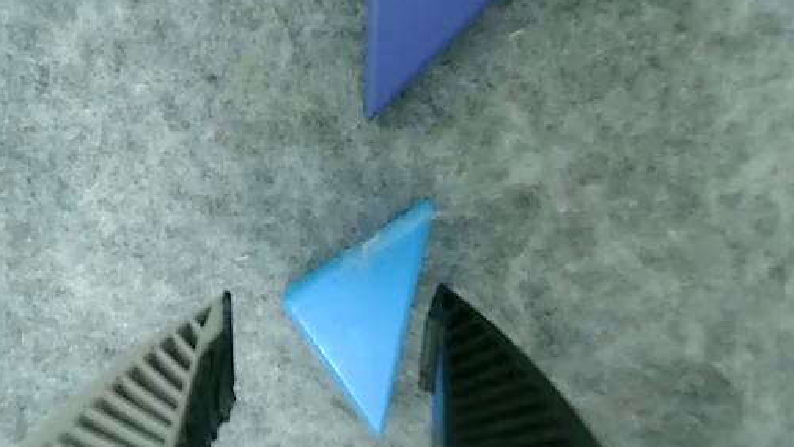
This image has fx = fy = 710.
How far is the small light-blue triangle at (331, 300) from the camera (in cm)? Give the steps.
True size ≈ 2.4 cm
Endpoints: (288, 290), (409, 319)
Apparent size = √((409 - 288)² + (319 - 290)²) = 124 px
Depth = focal length · true size / apparent size = 710 · 2.4 / 124 = 13.7 cm
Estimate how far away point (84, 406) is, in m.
0.093
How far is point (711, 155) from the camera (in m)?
0.139
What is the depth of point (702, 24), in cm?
13.4
